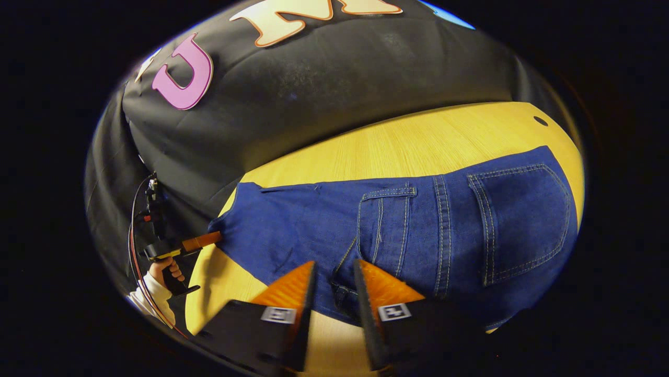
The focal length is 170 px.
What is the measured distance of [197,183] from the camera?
506mm

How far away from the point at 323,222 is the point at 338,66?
0.320 m

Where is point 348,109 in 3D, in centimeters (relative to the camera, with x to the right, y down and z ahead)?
(2.8, -20.3, 31.6)

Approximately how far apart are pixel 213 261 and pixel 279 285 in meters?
0.286

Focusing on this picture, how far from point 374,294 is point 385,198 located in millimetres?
124

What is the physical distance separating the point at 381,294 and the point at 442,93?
1.342ft

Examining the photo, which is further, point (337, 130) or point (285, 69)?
point (337, 130)

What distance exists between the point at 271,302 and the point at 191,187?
0.742 meters

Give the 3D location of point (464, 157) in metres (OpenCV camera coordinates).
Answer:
(0.184, -0.057, 0.180)

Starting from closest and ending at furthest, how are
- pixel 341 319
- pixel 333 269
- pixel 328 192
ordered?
pixel 341 319
pixel 333 269
pixel 328 192

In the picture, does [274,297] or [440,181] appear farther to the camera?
[440,181]

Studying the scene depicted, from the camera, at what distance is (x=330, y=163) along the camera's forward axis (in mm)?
311

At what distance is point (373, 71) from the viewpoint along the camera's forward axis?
0.236 m

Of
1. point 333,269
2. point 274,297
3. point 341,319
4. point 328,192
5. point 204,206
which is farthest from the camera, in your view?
point 204,206

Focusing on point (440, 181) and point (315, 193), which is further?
point (315, 193)

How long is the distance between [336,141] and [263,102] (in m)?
0.200

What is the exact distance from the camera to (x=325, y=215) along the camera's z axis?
0.211 metres

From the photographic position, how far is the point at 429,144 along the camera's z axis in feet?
0.757

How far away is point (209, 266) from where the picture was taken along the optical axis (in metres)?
0.249

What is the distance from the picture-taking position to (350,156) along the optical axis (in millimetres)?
300

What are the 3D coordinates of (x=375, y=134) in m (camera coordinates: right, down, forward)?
(0.082, -0.134, 0.314)

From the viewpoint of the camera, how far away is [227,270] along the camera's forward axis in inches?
8.61

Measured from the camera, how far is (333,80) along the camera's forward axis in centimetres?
26.2
